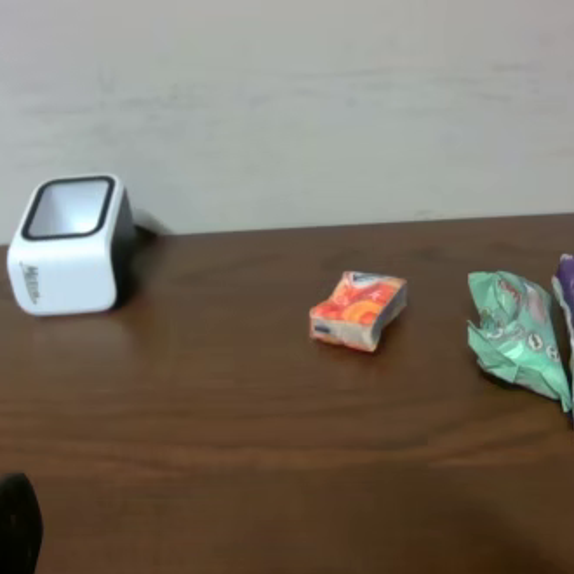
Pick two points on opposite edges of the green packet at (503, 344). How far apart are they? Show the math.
Physical span ≈ 5.2 cm
Edge pixels: (475, 351), (553, 334)
Span in the image = sqrt((553 - 475)^2 + (351 - 334)^2) = 80 px
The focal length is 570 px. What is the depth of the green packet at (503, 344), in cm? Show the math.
Distance = focal length * physical span / span in the image = 570 * 5.2 / 80 = 37.0 cm
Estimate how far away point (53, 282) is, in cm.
47.5
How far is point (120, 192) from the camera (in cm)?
51.8
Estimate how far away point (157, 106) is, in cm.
56.1
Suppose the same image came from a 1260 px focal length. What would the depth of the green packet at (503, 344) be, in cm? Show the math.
Distance = focal length * physical span / span in the image = 1260 * 5.2 / 80 = 81.9 cm
